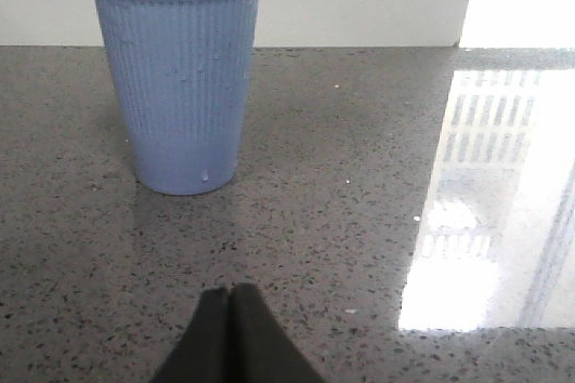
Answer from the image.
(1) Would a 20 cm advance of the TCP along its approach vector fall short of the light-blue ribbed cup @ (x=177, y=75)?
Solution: No.
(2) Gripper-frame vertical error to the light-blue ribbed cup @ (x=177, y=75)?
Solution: 3.2 cm up.
